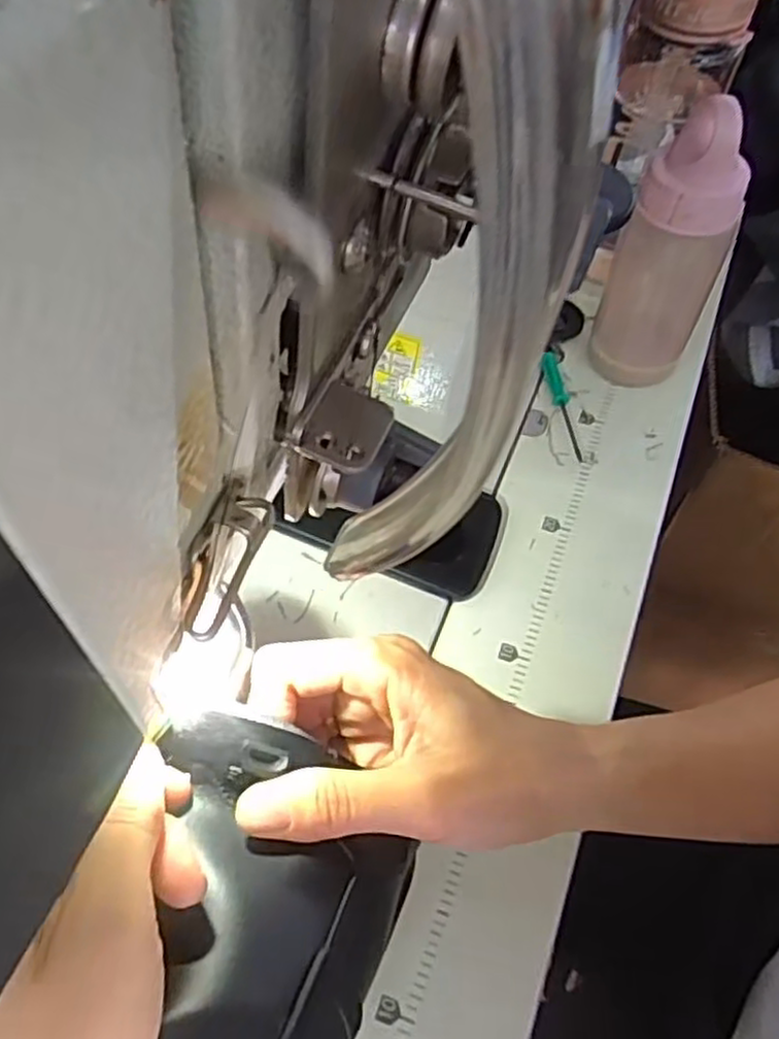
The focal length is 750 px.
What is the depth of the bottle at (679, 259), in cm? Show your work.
Opposite edges: (731, 96), (619, 386)
Physical span ≈ 21.0 cm
Span in the image = √((731 − 619)² + (386 − 96)²) = 311 px
Distance = focal length × physical span / span in the image = 750 × 21.0 / 311 = 50.6 cm
